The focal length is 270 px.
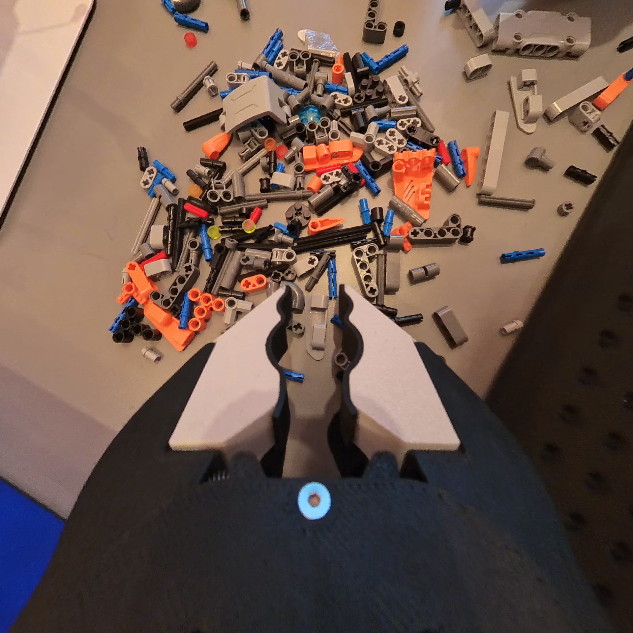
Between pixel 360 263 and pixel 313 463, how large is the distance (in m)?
0.119

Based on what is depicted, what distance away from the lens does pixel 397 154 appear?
0.161 m

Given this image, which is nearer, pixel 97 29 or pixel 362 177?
pixel 362 177

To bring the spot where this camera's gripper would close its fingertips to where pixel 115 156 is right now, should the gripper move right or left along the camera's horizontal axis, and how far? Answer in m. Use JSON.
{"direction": "left", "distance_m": 0.136}

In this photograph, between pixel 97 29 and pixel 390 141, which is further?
pixel 97 29

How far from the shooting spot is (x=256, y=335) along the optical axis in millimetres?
97

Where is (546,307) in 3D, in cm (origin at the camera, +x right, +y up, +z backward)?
(12.8, 0.5, -14.8)

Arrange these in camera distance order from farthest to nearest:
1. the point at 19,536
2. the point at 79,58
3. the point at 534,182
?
the point at 79,58 > the point at 534,182 > the point at 19,536

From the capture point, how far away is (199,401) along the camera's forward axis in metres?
0.073

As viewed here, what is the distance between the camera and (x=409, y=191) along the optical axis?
0.546ft

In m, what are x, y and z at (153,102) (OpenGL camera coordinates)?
(-0.112, 0.148, -0.183)

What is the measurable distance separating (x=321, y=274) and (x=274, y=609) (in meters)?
0.143

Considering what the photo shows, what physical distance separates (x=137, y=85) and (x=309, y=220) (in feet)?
0.517

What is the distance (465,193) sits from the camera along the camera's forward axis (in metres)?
0.167

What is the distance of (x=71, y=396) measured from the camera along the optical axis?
16.2 centimetres

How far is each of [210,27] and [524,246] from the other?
260mm

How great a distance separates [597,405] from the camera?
0.131m

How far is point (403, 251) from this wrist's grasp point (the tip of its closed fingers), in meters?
0.061

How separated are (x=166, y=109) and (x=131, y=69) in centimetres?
4.2

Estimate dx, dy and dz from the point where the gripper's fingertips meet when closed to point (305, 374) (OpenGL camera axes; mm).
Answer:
(-7, -50, -7)

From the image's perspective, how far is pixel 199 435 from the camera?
0.064 meters

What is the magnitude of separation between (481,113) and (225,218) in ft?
0.588

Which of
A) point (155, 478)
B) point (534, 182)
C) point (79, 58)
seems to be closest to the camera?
point (155, 478)

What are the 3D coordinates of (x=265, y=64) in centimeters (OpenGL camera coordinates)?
(-3.4, 16.8, -17.7)

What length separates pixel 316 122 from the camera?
169 mm

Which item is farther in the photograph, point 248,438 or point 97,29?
point 97,29

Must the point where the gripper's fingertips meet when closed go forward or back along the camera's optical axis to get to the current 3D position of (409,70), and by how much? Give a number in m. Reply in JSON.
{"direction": "forward", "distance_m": 0.027}
